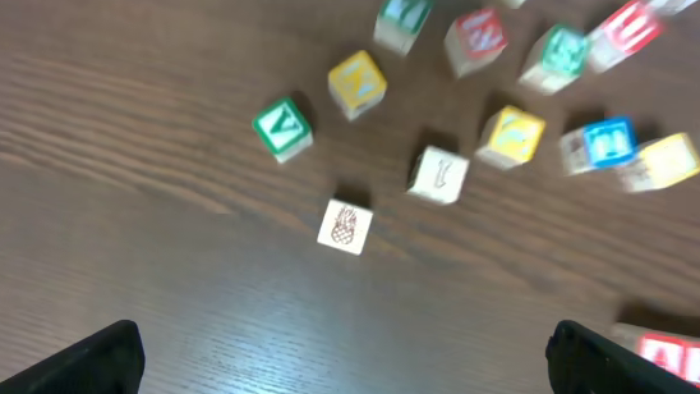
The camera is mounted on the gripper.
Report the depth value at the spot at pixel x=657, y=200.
31.5 centimeters.
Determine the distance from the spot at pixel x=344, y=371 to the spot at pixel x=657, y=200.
26.7 centimeters.
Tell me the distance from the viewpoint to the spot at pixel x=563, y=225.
31.2 centimeters.
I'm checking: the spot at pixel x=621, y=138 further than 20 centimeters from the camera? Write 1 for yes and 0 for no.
1
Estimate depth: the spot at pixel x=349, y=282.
30.4 centimeters.
